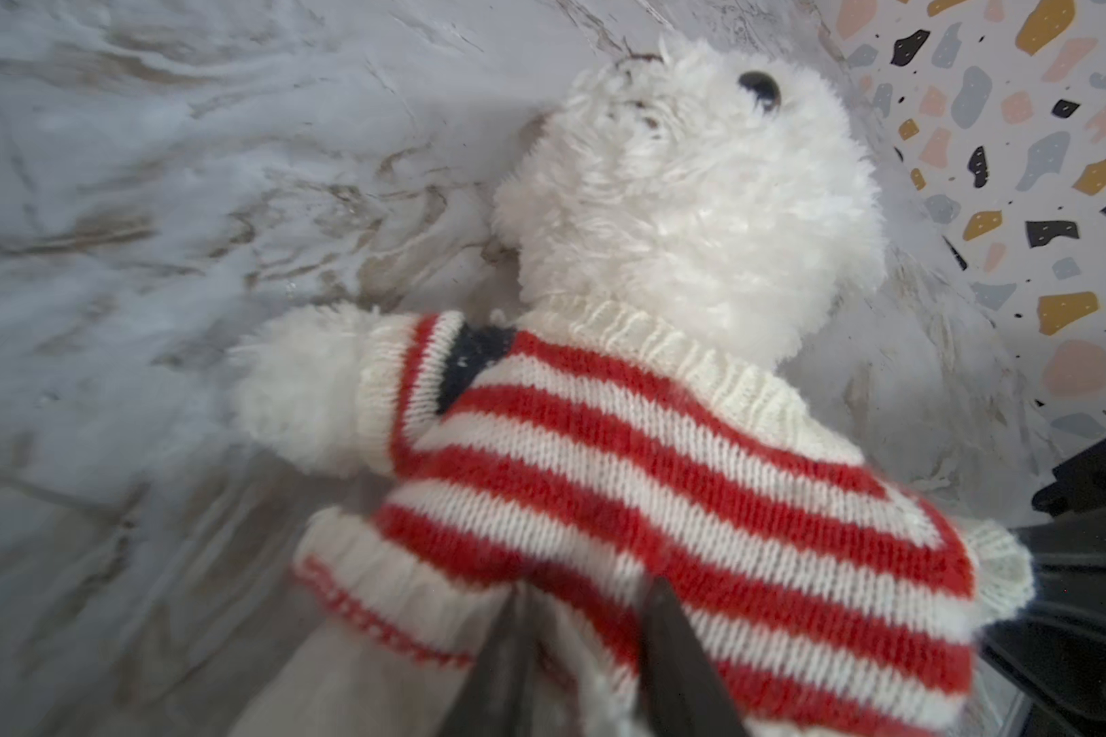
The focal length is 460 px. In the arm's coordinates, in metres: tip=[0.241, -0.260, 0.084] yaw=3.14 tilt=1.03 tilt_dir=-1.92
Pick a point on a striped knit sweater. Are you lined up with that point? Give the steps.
Striped knit sweater: at (595, 455)
Where the gripper would land, going straight down: (586, 615)
Gap right in the image ≈ -0.002 m
Gap up in the image ≈ 0.028 m
Image right, in the arm's axes = (cos(yaw), sin(yaw)) = (cos(3.14), sin(3.14)) = (-1.000, 0.002)
Image up, in the arm's axes = (-sin(yaw), cos(yaw)) = (-0.002, -1.000)
Move = gap right × image right + gap up × image up = -0.002 × (-1.000, 0.002) + 0.028 × (-0.002, -1.000) = (0.002, -0.028) m
New position = tip + move = (0.241, -0.260) + (0.002, -0.028) = (0.243, -0.288) m
Length of the move = √(0.002² + (-0.028)²) = 0.028 m
Lined up (within 0.02 m)? 0.028 ≥ 0.02, so no
